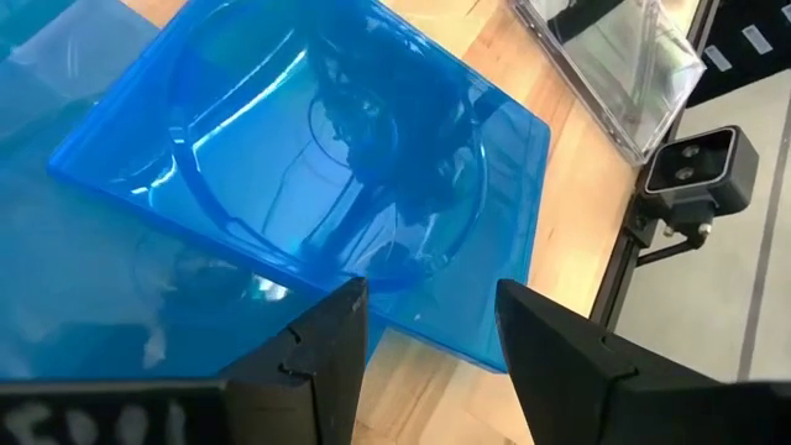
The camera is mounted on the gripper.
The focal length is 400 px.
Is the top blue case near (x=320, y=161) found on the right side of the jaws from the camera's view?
Nope.

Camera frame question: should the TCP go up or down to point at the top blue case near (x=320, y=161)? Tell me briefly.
Up, in the camera frame.

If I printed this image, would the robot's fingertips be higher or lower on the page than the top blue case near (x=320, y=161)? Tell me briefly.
The robot's fingertips are lower in the image.

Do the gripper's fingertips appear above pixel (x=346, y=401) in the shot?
Yep.

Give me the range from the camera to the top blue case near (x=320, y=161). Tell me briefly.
Somewhere near 0.155m.

